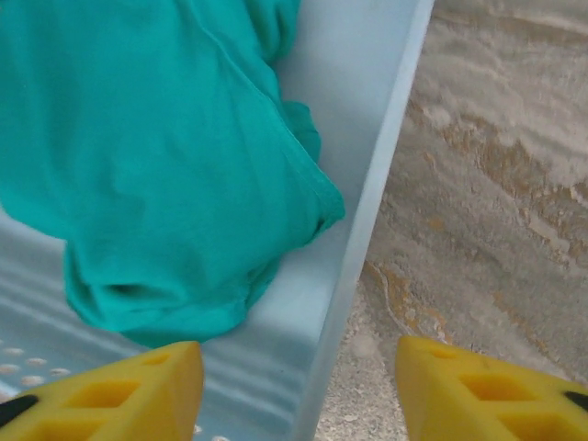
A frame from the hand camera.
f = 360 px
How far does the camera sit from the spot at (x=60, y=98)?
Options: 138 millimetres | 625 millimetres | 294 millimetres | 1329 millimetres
138 millimetres
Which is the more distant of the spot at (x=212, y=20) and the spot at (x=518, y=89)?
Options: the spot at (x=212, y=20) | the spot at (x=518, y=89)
the spot at (x=518, y=89)
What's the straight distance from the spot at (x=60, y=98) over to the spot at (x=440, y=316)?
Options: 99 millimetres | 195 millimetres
195 millimetres
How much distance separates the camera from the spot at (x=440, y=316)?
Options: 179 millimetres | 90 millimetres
179 millimetres
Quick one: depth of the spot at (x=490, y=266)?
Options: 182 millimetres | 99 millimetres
182 millimetres
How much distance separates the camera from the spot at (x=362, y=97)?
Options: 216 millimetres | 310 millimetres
216 millimetres
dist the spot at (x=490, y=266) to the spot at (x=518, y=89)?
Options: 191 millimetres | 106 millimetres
106 millimetres
